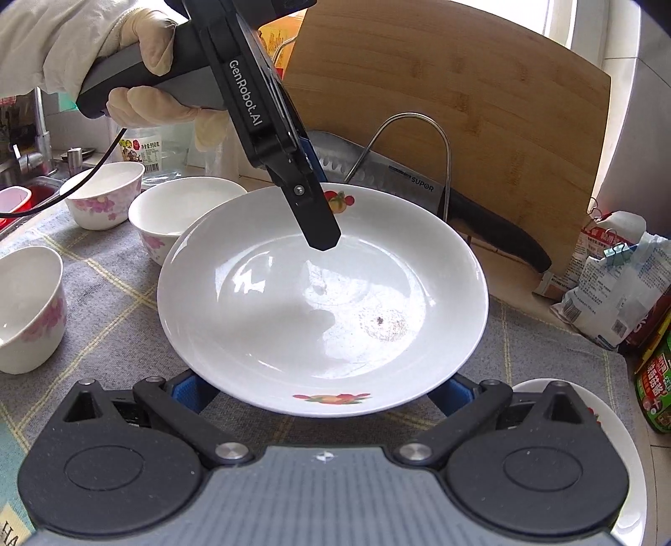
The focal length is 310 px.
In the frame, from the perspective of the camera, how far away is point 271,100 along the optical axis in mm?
104

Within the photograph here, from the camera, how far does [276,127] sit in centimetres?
10.7

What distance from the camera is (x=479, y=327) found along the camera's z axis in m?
0.12

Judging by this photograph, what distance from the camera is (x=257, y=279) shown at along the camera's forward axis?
16.5cm

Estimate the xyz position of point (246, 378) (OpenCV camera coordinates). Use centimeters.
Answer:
(-3.1, 3.5, 11.3)

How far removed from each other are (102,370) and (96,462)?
0.17 m

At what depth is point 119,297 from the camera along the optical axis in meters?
0.22

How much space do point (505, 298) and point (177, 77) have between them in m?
0.36

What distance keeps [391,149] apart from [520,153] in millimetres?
131

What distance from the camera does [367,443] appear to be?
167mm

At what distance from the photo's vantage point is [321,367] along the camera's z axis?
13.4cm

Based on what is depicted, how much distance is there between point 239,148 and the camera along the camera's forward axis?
0.37m

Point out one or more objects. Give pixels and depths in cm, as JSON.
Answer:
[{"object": "plate", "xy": [323, 303], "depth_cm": 15.9}]

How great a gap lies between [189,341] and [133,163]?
12.71 inches

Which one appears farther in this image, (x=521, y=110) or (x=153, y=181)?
(x=153, y=181)

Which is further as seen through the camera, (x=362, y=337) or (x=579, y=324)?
(x=579, y=324)

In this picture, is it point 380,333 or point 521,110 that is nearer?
point 380,333

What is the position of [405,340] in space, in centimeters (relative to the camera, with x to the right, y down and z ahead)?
(3.8, 2.6, 14.4)
